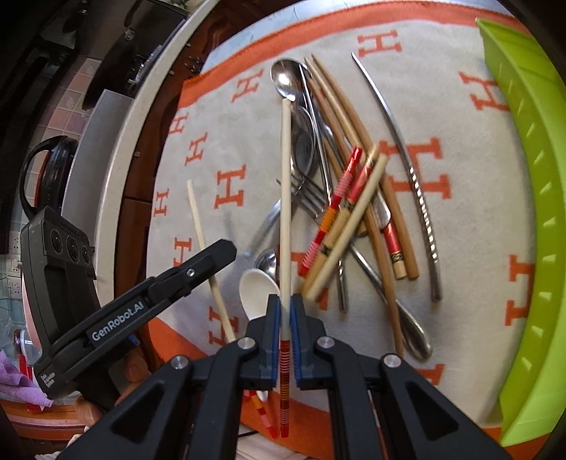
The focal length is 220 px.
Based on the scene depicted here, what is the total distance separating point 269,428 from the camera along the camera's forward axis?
0.448 feet

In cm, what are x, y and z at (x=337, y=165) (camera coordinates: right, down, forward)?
(3.8, -5.5, 14.1)

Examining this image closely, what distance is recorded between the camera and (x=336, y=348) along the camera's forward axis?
0.073 meters

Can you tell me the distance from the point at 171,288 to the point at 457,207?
0.175m

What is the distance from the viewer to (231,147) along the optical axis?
0.220 m

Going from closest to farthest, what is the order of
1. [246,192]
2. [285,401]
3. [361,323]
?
[285,401] < [361,323] < [246,192]

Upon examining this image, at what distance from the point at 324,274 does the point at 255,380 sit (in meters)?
0.080

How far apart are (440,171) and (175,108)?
52.8 cm

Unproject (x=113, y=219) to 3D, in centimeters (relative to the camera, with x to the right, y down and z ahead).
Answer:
(-31.2, -4.4, 30.7)

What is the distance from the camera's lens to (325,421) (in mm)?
128

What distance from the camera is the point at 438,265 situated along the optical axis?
0.103m

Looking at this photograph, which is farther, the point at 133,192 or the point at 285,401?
the point at 133,192

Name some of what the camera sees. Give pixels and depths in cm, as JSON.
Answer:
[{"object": "white ceramic spoon", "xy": [256, 290], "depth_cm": 16.0}]

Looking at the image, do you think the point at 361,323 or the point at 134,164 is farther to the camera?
the point at 134,164

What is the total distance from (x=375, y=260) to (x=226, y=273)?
0.451 feet

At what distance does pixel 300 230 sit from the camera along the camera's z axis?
0.161m

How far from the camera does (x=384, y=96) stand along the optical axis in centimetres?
12.8

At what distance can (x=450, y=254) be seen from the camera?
0.101 meters
